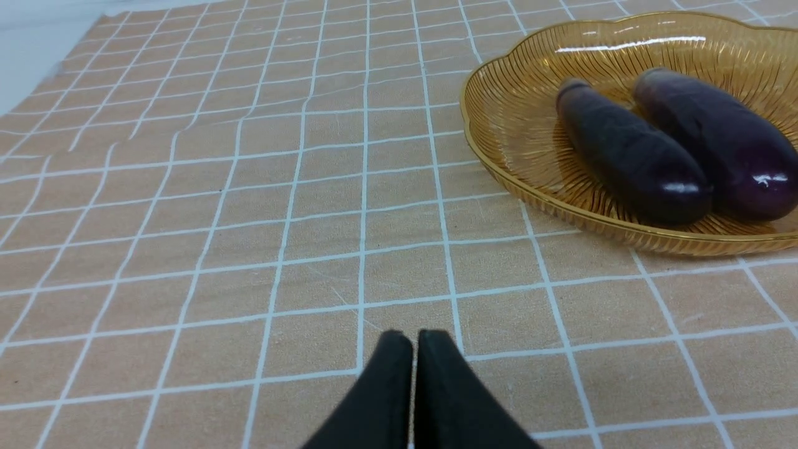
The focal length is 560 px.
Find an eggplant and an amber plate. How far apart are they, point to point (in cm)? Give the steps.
Eggplant: pixel (646, 170), depth ≈ 28.5 cm
Amber plate: pixel (738, 55), depth ≈ 38.0 cm
Difference in the image plane ≈ 13.5 cm
Depth difference = 38.0 − 28.5 = 9.5 cm
Distance = √(difference in the image plane² + depth difference²) = √(13.5² + 9.5²) = 16.5 cm
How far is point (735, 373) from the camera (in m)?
0.237
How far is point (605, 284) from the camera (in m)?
0.280
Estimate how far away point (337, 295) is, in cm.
29.7
